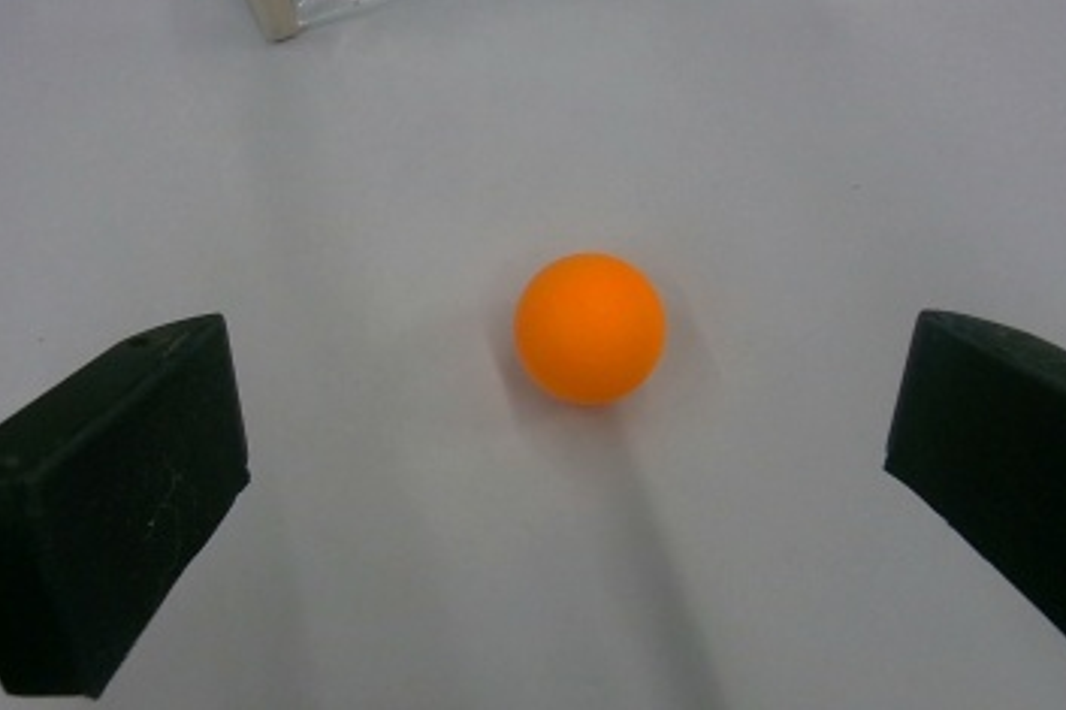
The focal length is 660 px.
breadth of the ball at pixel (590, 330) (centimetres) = 4
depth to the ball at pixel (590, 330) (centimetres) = 16
